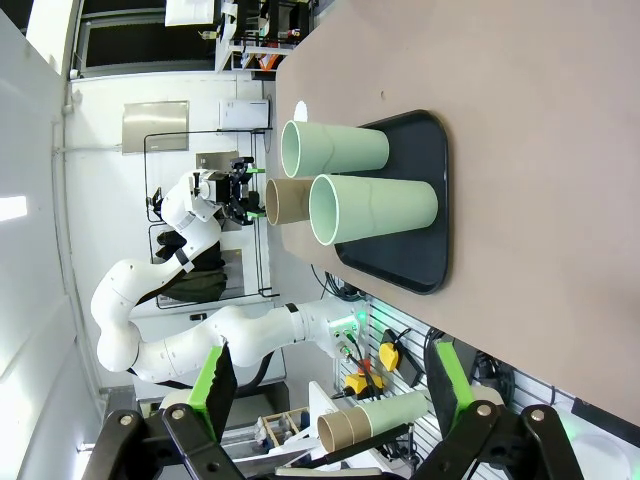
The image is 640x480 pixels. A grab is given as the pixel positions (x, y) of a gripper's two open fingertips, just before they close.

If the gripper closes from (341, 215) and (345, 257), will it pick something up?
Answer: Yes

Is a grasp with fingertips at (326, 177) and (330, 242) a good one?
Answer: No

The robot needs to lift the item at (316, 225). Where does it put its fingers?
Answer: [[349, 170], [355, 244]]

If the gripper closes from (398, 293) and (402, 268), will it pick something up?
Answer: Yes

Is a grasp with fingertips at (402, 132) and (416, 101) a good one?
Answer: No

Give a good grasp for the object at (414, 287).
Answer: [[423, 274], [423, 302]]

